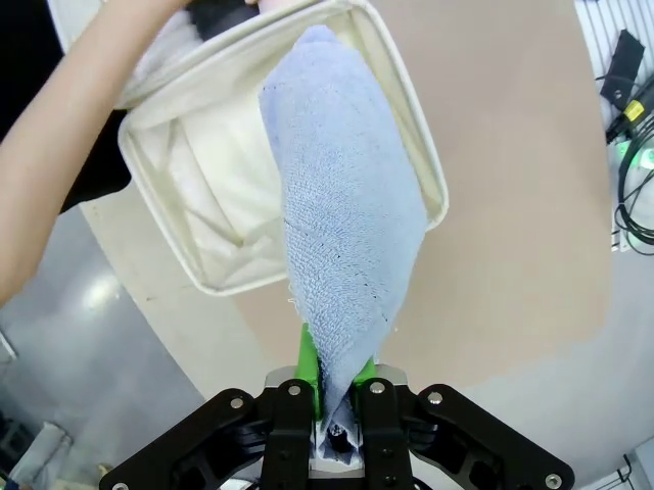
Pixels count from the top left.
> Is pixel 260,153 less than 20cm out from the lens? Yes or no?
No.
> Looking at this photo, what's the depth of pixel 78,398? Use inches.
86.2
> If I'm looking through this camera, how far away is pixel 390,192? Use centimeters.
16.0
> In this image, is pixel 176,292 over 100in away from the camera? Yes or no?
No.
